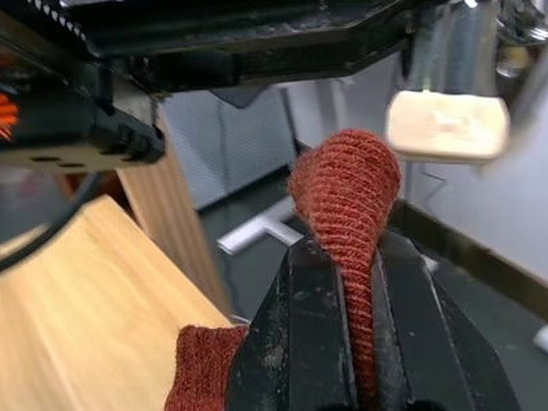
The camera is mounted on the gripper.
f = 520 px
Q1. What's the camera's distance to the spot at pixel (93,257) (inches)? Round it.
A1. In this image, the depth of the spot at pixel (93,257) is roughly 17 inches.

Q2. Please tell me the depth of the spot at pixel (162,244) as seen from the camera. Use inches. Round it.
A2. From the viewpoint of this photo, the spot at pixel (162,244) is 18 inches away.

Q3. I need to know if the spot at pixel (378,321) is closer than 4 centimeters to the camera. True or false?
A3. false

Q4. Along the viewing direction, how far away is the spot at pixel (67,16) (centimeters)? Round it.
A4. The spot at pixel (67,16) sits 10 centimeters from the camera.

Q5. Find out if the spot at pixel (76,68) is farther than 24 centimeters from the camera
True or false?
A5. false

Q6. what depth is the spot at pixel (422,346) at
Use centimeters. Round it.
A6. Seen from the camera, the spot at pixel (422,346) lies at a depth of 6 centimeters.

